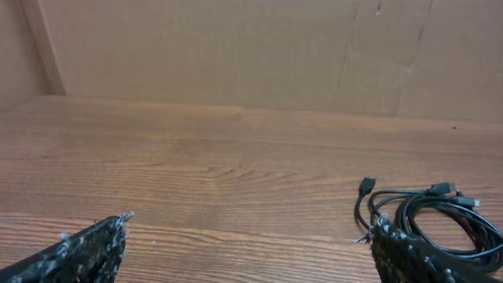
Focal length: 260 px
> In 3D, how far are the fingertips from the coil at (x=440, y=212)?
35.7 cm.
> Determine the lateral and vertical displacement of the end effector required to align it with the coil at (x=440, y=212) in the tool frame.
Right by 25.3 cm / down by 16.3 cm.
